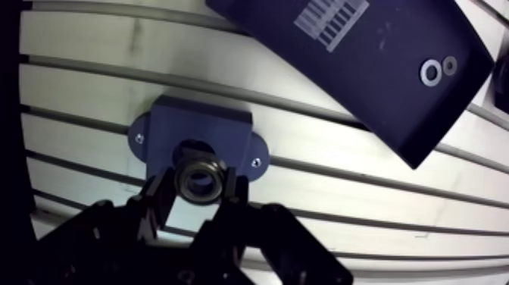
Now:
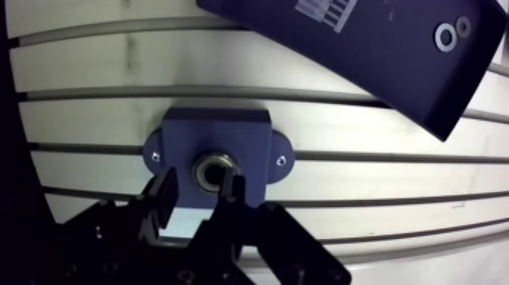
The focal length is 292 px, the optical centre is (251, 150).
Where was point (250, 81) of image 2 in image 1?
[240, 83]
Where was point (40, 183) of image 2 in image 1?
[24, 146]
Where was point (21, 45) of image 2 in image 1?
[33, 9]
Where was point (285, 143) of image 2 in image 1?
[263, 147]
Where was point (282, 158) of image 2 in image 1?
[257, 161]
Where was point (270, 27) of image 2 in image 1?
[267, 36]
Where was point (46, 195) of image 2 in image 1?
[28, 158]
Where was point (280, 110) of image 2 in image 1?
[263, 115]
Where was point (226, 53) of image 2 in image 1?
[223, 53]
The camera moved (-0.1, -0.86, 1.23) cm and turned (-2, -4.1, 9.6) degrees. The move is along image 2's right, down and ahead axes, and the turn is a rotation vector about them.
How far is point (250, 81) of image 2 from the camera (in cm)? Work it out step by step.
Match in image 1: (240, 83)
Lens distortion: small
With the camera's turn undone = (240, 83) rotated by (2, 4.1, -9.6) degrees = (249, 73)
Shift in y = 73 - 81 = -8 px, too small to triangulate
Estimated depth ≈ 20.3 cm
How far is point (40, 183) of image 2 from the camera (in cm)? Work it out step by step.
Match in image 1: (24, 146)
Lens distortion: too large to triangulate
Estimated depth ≈ 23.9 cm
